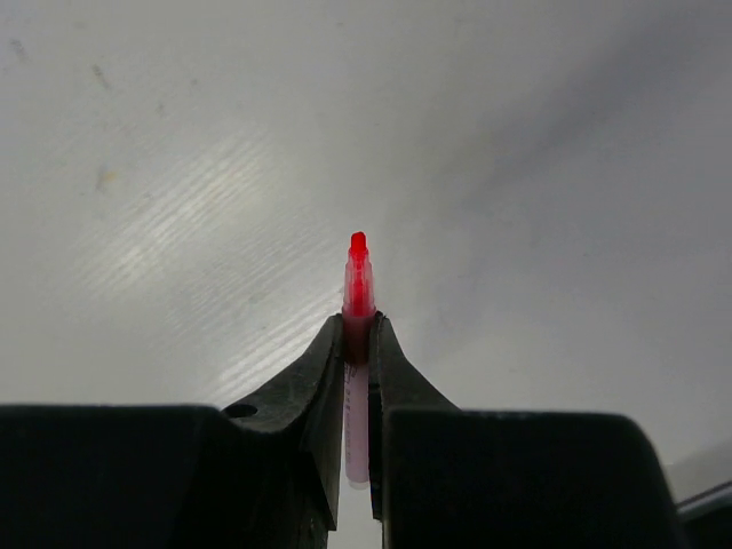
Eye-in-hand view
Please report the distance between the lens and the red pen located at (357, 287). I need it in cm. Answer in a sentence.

The estimated depth of the red pen located at (357, 287) from the camera is 13.7 cm.

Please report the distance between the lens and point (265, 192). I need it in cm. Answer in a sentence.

The estimated depth of point (265, 192) from the camera is 21.6 cm.

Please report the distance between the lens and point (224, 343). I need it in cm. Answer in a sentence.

The estimated depth of point (224, 343) from the camera is 24.4 cm.

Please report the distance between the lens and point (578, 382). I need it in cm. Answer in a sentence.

The estimated depth of point (578, 382) from the camera is 24.3 cm.

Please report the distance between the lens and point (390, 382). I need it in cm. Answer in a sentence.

The estimated depth of point (390, 382) from the camera is 9.0 cm.

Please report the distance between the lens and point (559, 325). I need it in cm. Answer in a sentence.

The estimated depth of point (559, 325) from the camera is 23.3 cm.

